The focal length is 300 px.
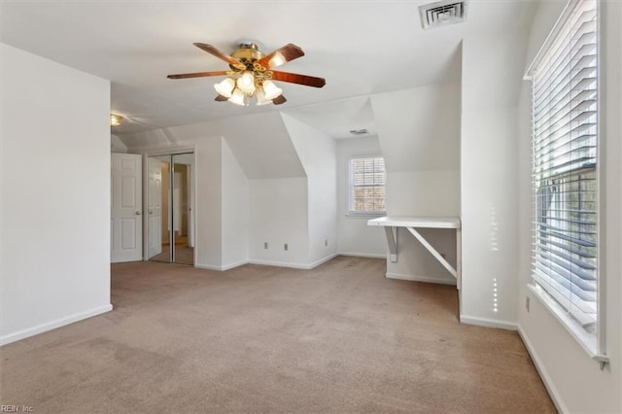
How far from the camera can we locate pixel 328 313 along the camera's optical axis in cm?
302

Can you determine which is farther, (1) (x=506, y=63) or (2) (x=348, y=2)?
(1) (x=506, y=63)

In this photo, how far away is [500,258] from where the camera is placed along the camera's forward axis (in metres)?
2.62

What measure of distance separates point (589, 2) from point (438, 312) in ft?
8.44

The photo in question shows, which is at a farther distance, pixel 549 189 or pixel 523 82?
pixel 523 82

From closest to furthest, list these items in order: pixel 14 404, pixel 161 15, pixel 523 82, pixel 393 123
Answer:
pixel 14 404
pixel 161 15
pixel 523 82
pixel 393 123

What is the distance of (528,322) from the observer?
2275 millimetres

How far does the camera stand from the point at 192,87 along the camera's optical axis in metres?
3.36

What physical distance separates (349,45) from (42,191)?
2890 mm

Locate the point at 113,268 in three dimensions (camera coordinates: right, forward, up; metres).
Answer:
(-3.28, 5.01, -1.02)

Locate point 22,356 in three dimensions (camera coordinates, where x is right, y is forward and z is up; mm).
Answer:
(-2091, 2191, -1082)

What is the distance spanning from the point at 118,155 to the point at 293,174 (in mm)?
3240

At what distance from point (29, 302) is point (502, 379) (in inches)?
142

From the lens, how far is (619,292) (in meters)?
1.07

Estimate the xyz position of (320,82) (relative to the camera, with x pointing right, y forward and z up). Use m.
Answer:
(0.07, 2.41, 0.99)

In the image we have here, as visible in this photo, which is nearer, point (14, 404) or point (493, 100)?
point (14, 404)

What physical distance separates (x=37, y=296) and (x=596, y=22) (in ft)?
13.3

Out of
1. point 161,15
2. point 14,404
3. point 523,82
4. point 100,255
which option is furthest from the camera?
point 100,255

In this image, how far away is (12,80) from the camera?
243 cm

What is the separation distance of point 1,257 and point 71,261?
50cm

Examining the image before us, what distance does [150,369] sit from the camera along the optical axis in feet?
6.58

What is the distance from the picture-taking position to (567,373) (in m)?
1.54

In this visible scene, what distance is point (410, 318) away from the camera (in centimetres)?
287
